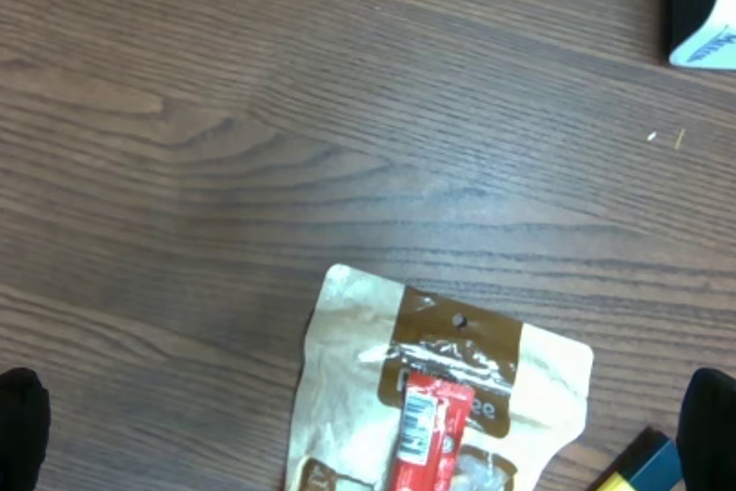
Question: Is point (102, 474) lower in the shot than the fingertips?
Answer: Yes.

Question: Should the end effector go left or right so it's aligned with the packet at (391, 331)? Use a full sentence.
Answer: For alignment with the packet at (391, 331), the direction of travel is right.

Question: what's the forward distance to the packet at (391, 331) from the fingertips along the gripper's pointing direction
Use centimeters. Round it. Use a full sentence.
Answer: The approach-axis offset between the TCP and the packet at (391, 331) is 18 cm.

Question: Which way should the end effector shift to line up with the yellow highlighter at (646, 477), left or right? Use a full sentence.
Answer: To bring the tool in line with the yellow highlighter at (646, 477), nudge it right.

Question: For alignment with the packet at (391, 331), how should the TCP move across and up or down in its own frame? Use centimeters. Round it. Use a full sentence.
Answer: In the gripper's frame, pointing the fingers straight at the packet at (391, 331) calls for a shift of 2 cm right and 13 cm down.

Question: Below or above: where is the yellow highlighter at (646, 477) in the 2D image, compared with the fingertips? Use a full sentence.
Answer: In the 2D image, the yellow highlighter at (646, 477) is below the fingertips.

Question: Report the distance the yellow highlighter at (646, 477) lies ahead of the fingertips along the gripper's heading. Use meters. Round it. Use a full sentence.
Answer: The forward distance from the fingertips along the gripper's pointing direction to the yellow highlighter at (646, 477) is 0.15 m.

